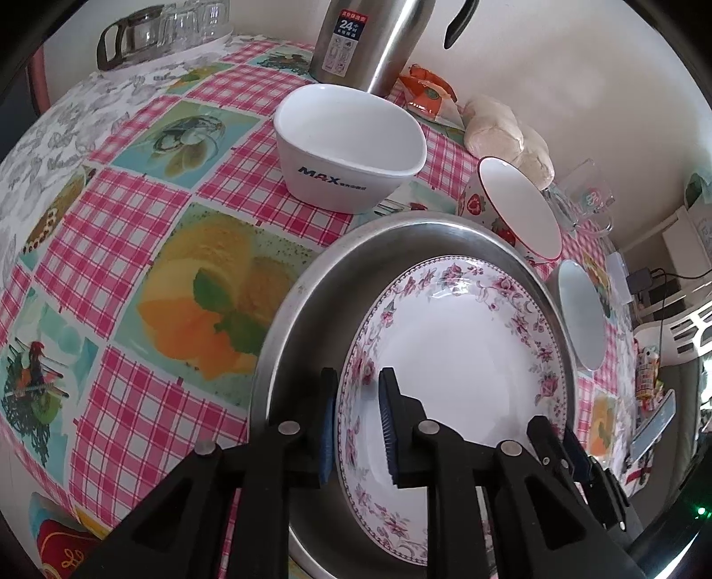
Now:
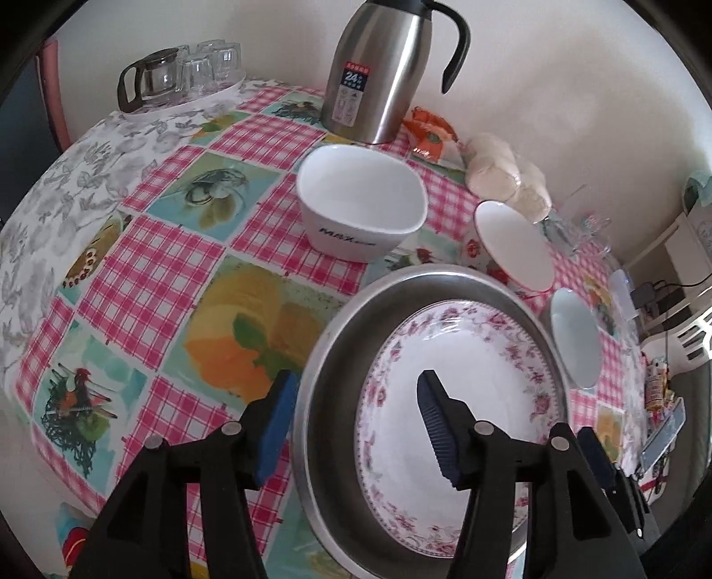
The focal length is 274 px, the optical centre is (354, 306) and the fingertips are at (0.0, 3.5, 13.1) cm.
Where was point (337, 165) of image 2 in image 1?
[323, 102]
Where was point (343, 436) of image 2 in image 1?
[322, 425]
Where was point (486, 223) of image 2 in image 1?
[491, 179]
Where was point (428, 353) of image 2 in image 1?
[425, 320]
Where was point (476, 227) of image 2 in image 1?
[480, 181]
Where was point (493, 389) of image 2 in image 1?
[494, 366]
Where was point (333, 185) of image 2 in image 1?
[318, 123]
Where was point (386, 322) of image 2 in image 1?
[377, 278]
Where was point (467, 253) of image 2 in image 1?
[468, 210]
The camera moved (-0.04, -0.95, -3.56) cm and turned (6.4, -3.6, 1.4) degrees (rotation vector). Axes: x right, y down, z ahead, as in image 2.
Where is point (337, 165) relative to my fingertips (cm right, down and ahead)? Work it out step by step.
Match in image 1: (323, 102)
Lens distortion: too large to triangulate
Depth by eye ≈ 23.8 cm
Right of the camera ≈ -1.7 cm
Down from the camera ≈ -13.6 cm
Offset = (right, down, depth) - fingertips = (-1.7, -13.6, 23.8) - (0.0, 3.5, 13.1) = (-1.7, -17.1, 10.7) cm
Between the fingers? no
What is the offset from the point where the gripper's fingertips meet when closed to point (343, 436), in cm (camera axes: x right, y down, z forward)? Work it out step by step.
Match in image 1: (322, 425)
Lens distortion: too large to triangulate
Depth by eye ≈ 12.6 cm
Right of the camera ≈ -0.6 cm
Down from the camera ≈ 6.5 cm
Offset = (right, down, depth) - fingertips = (-0.6, 6.5, 12.6) - (0.0, 3.5, 13.1) = (-0.6, 3.0, -0.5) cm
Between the fingers? no
